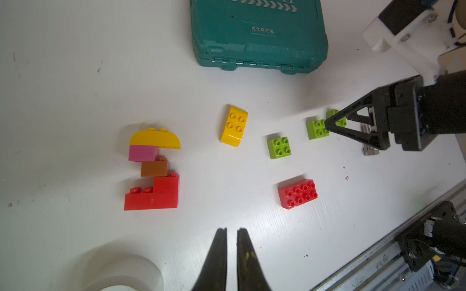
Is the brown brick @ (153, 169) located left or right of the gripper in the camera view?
left
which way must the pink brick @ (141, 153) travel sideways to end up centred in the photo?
right
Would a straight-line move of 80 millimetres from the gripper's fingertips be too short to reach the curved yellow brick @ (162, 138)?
yes
